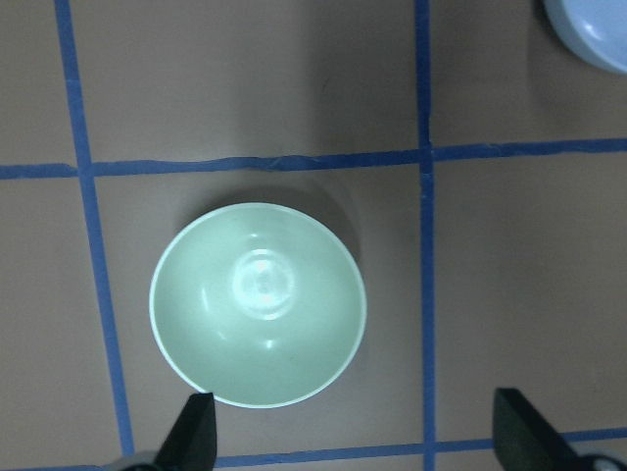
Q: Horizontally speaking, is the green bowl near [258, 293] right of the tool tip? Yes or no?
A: no
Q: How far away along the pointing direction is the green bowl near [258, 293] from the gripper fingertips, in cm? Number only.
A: 17.5
